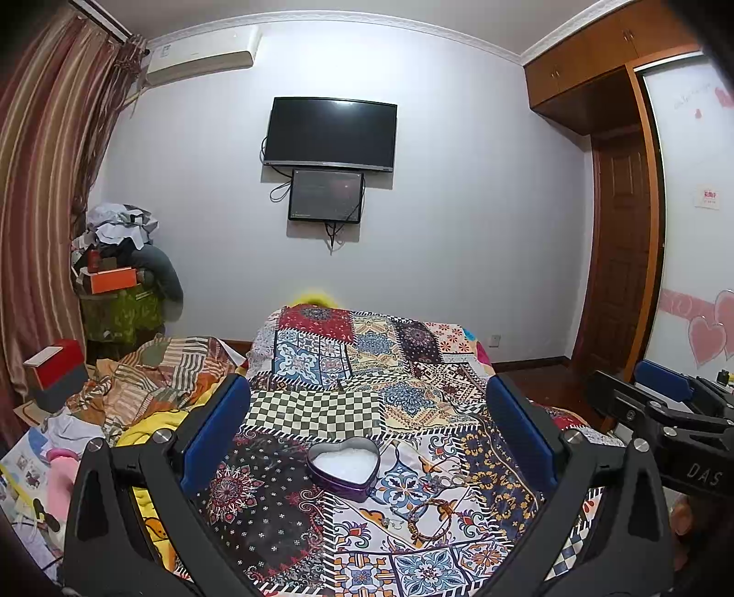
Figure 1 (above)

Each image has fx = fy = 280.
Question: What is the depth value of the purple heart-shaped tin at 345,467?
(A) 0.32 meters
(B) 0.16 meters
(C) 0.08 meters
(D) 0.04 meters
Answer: A

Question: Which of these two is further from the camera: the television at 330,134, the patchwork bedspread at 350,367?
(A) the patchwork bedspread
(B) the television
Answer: B

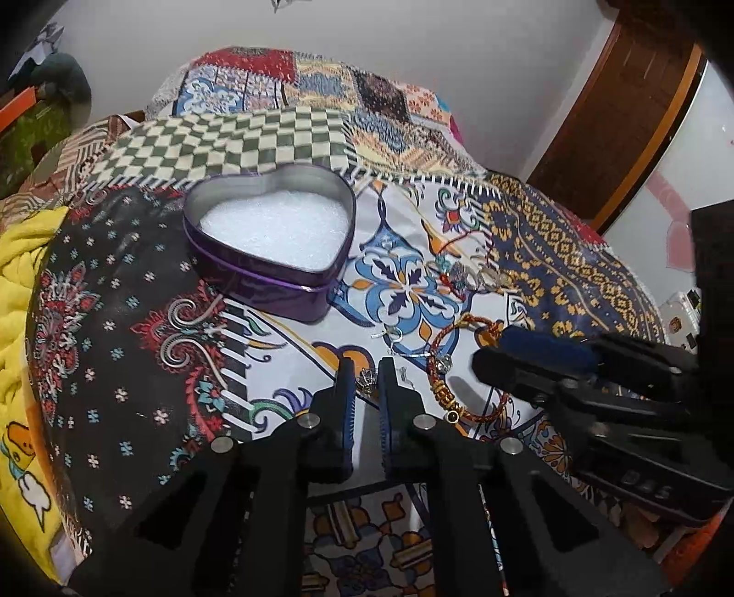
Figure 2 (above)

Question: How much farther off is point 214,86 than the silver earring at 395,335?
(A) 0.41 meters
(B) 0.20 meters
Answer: B

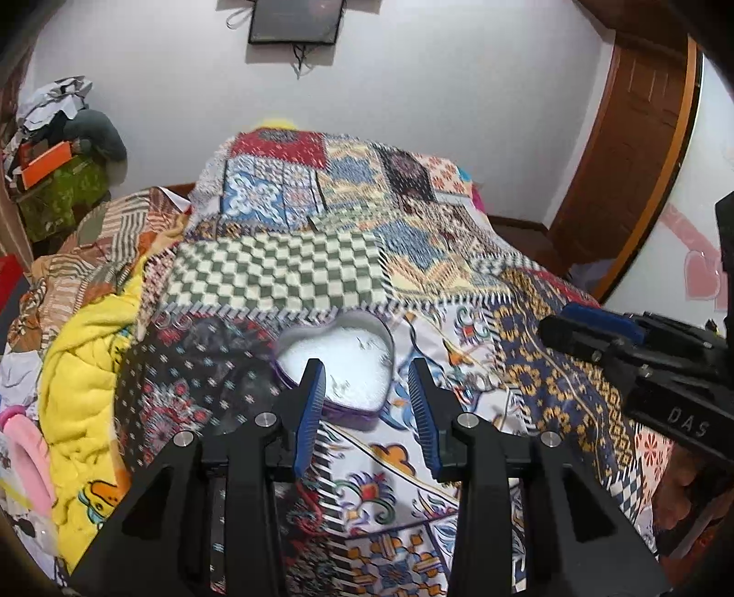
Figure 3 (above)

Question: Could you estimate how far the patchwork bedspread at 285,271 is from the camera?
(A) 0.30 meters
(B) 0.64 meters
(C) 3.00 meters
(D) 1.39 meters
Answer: A

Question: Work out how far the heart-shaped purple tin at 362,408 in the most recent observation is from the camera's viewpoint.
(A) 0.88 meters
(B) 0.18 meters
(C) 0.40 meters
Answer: B

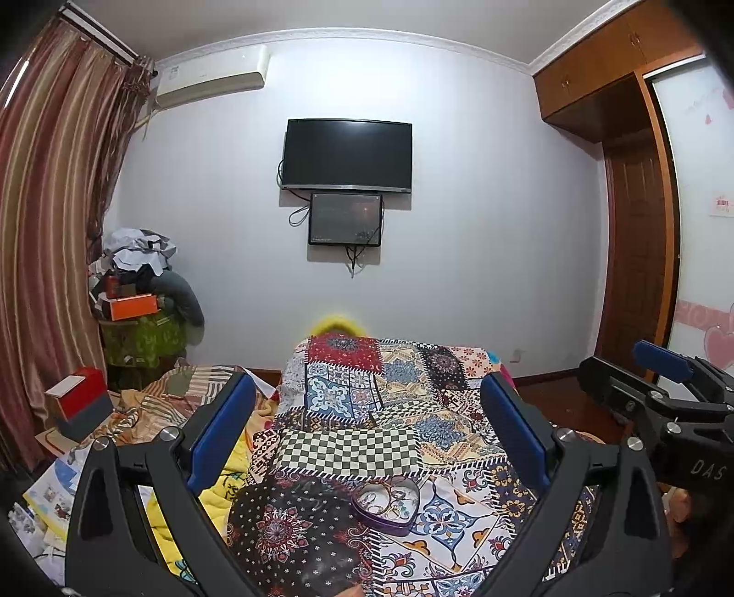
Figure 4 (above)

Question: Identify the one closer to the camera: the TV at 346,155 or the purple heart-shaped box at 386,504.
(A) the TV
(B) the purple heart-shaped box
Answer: B

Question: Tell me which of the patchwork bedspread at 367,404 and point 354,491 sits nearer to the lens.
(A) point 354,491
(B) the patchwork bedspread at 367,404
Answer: A

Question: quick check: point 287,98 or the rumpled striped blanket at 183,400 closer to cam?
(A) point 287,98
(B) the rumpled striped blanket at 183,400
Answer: B

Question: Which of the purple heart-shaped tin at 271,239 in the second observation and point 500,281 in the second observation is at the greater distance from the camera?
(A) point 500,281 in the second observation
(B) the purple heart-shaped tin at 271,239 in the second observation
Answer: A

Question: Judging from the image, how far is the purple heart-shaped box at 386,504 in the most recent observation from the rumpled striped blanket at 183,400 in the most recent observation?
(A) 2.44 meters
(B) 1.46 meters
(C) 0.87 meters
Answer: C

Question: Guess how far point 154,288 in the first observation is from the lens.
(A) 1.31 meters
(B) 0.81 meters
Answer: A

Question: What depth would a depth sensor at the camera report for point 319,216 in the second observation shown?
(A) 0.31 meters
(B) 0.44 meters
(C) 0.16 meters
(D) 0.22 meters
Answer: C

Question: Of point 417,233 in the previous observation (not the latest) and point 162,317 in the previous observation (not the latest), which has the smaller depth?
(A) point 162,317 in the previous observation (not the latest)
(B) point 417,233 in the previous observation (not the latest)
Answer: A

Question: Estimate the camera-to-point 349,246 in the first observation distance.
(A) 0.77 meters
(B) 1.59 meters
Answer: B

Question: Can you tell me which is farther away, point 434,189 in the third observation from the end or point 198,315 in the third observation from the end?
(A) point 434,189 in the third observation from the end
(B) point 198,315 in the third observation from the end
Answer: A

